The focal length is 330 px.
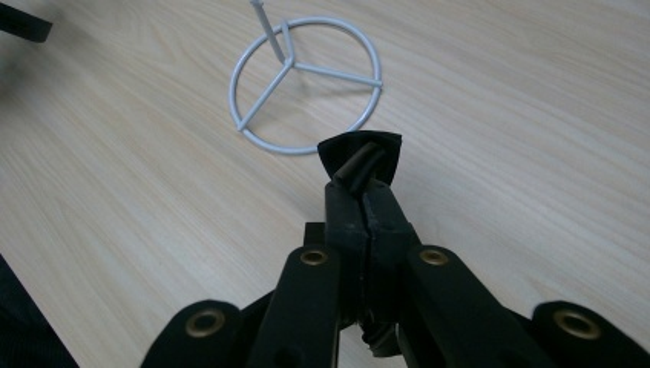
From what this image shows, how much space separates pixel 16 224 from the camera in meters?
0.31

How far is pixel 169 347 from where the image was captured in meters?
0.05

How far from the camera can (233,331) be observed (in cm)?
5.5

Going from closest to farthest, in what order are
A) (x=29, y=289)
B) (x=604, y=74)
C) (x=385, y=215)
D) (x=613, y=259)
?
1. (x=385, y=215)
2. (x=613, y=259)
3. (x=604, y=74)
4. (x=29, y=289)

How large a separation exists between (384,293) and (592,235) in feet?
0.69

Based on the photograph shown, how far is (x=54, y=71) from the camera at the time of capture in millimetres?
363

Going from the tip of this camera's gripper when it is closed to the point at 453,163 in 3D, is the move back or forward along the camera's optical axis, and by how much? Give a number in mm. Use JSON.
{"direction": "forward", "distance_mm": 136}

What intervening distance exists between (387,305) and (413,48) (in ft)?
0.84

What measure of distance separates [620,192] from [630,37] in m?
0.13

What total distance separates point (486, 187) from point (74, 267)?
1.113 ft

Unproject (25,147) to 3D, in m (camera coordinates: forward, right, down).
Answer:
(0.335, -0.303, -0.036)

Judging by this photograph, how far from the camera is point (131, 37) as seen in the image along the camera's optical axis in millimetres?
356

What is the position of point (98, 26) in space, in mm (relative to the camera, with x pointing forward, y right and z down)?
(371, -253, -176)

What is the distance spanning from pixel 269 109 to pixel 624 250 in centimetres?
27.6

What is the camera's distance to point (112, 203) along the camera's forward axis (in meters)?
0.29

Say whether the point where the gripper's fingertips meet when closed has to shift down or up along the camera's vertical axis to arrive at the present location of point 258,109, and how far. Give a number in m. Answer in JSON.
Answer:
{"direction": "up", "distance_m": 0.069}

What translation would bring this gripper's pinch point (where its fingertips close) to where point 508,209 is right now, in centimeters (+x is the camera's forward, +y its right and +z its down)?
(11.9, 11.9, 1.1)

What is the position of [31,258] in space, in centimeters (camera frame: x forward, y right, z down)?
(29.3, -26.0, 6.6)

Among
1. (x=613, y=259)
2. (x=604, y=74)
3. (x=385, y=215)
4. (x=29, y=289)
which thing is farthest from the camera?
(x=29, y=289)

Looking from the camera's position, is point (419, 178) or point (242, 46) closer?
point (419, 178)

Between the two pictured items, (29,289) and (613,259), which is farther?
(29,289)

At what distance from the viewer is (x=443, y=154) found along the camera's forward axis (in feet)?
0.83

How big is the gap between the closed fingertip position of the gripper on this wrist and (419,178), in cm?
15.1

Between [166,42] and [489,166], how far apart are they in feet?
1.08

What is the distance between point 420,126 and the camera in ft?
0.86

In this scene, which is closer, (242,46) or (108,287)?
(108,287)

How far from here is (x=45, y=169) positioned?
322mm
